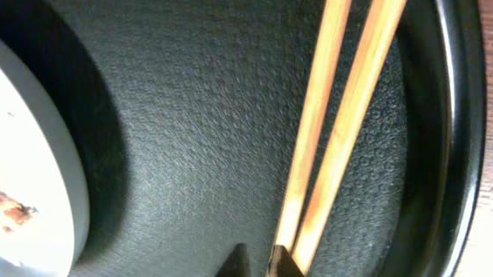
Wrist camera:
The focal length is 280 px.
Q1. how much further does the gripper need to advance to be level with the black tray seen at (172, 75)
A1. 5.2 cm

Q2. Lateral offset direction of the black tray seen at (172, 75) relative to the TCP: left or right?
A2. Left

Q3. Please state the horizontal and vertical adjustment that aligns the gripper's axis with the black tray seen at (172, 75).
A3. 3.7 cm to the left, 5.2 cm up

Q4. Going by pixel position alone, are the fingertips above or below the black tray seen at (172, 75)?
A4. Below

